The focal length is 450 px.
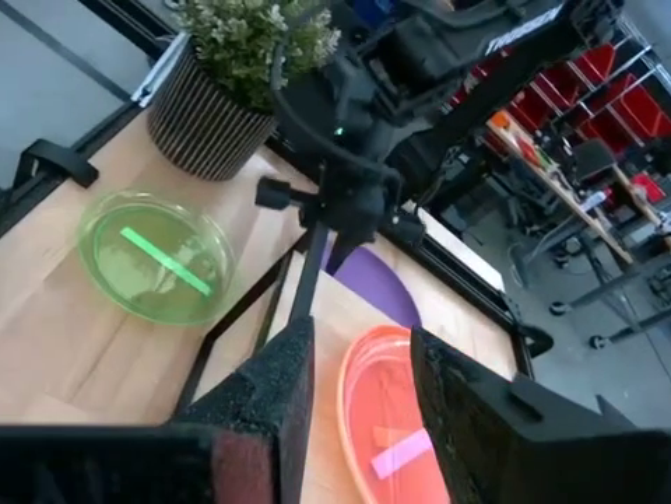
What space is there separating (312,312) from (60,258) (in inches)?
8.67

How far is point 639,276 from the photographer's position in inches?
124.75

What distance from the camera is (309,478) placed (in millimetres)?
225

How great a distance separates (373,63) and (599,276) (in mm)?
3814

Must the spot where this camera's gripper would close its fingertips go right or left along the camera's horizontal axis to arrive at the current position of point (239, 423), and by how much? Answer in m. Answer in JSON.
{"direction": "left", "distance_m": 0.017}

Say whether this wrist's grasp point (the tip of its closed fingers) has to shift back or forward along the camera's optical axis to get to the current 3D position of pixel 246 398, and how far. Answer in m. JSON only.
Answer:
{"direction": "back", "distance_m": 0.044}

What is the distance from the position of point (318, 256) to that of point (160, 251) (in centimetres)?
21.1

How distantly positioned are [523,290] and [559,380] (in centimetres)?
69.7

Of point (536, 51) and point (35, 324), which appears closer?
point (35, 324)

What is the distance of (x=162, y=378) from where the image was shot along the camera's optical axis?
0.355m

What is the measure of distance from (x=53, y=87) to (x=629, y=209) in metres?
4.139

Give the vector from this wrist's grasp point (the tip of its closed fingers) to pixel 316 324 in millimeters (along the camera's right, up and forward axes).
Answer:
(-17, -27, 178)

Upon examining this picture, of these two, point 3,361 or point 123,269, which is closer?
point 3,361

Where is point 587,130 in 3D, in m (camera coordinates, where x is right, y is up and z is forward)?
(2.251, 1.082, 4.137)

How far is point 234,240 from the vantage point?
1.641 ft

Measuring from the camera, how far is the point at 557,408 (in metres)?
0.064

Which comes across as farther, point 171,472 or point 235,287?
point 235,287

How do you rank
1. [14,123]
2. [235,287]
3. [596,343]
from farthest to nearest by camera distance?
[596,343], [14,123], [235,287]

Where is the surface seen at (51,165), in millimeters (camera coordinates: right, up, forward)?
(-259, 78, 395)

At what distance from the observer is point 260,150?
64.1 cm

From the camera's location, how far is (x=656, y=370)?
13.869 feet

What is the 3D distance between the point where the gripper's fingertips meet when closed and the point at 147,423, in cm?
28.3

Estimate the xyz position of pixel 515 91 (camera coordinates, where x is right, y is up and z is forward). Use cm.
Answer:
(23.1, 20.7, 59.4)

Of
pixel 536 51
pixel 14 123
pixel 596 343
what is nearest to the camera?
pixel 536 51

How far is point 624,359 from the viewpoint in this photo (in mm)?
3889

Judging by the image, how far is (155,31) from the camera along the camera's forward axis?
0.605 m

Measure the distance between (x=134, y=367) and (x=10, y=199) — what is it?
0.172 m
